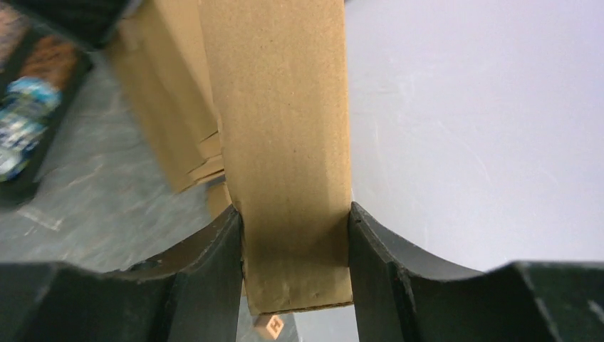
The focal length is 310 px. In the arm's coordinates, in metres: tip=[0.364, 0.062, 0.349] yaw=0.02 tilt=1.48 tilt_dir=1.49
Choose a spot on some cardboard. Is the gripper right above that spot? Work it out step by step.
Cardboard: pixel (276, 50)
Going straight down, the gripper lands at: (76, 291)
Gap right in the picture: about -0.053 m (measured parallel to the ground, though from here the point appears right of the landing spot)
Gap up in the picture: about 0.029 m
Picture right, in the arm's axes = (cos(yaw), sin(yaw)) = (cos(0.02), sin(0.02)) = (1.000, 0.020)
Picture up, in the arm's axes = (-sin(yaw), cos(yaw)) = (-0.020, 1.000)
Move = gap right * picture right + gap up * picture up = -0.053 * (1.000, 0.020) + 0.029 * (-0.020, 1.000) = (-0.054, 0.028) m
Target = tip + move = (0.364, 0.062) + (-0.054, 0.028) = (0.310, 0.090) m
Length of the move = sqrt((-0.054)^2 + 0.028^2) = 0.061 m
Lined up (within 0.02 m)? 0.061 >= 0.02, so no
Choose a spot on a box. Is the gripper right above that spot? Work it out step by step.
Box: pixel (156, 51)
Going straight down, the gripper lands at: (76, 291)
Gap right in the picture: about -0.037 m (measured parallel to the ground, though from here the point appears right of the landing spot)
Gap up in the picture: about 0.265 m
Picture right, in the arm's axes = (cos(yaw), sin(yaw)) = (cos(0.02), sin(0.02)) = (1.000, 0.020)
Picture up, in the arm's axes = (-sin(yaw), cos(yaw)) = (-0.020, 1.000)
Move = gap right * picture right + gap up * picture up = -0.037 * (1.000, 0.020) + 0.265 * (-0.020, 1.000) = (-0.042, 0.264) m
Target = tip + move = (0.364, 0.062) + (-0.042, 0.264) = (0.322, 0.326) m
Length of the move = sqrt((-0.042)^2 + 0.264^2) = 0.267 m
Lined up (within 0.02 m)? 0.267 >= 0.02, so no
